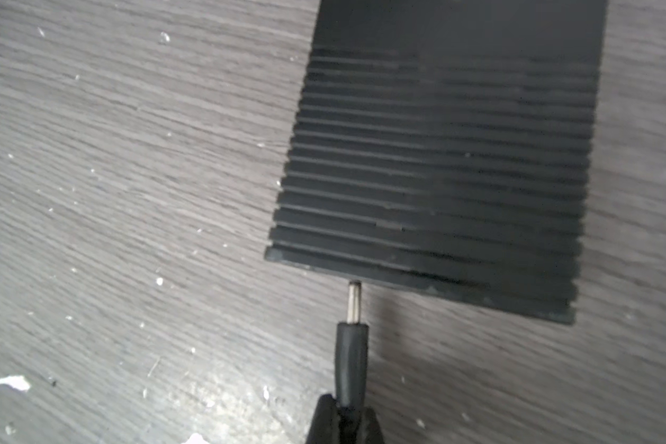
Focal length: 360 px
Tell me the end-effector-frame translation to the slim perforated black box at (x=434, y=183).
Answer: right: 0.7 inches, then up: 2.3 inches, then forward: 0.6 inches
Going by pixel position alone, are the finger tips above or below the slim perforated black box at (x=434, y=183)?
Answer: below
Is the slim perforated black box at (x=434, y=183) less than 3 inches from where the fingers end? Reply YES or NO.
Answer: YES
